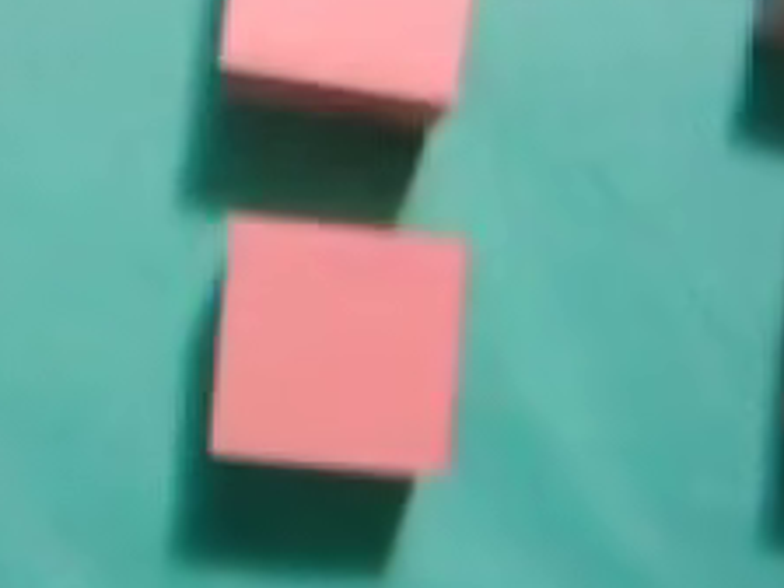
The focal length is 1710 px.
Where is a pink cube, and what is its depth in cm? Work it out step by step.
Location: (344, 316)
Edge pixels: (327, 470), (349, 230)
Span in the image = √((349 − 327)² + (470 − 230)²) = 241 px
Actual span ≈ 3.1 cm
Distance from the camera = focal length × actual span ÷ span in the image = 1710 × 3.1 ÷ 241 = 22.0 cm
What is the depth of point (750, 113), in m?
0.249
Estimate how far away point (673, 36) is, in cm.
24.8
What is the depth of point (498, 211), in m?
0.248
